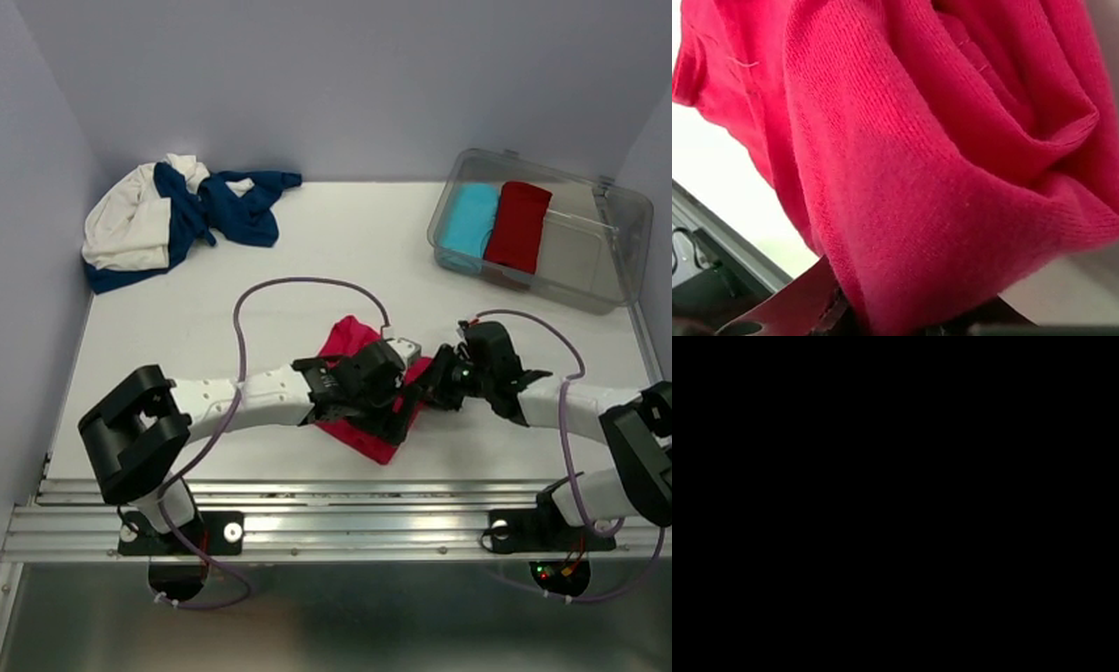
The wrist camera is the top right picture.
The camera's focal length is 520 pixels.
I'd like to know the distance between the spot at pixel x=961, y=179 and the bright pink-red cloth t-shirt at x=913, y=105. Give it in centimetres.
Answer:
1.5 centimetres
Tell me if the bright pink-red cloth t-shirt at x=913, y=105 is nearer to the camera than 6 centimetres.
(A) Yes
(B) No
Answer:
B
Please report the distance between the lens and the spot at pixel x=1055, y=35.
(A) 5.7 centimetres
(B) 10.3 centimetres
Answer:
B
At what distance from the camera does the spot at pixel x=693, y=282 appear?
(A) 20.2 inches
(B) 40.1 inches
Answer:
A
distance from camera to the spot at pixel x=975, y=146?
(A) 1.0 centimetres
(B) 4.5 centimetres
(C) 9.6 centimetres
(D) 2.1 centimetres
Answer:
C
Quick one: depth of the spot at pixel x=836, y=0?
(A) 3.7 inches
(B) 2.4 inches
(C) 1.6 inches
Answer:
A
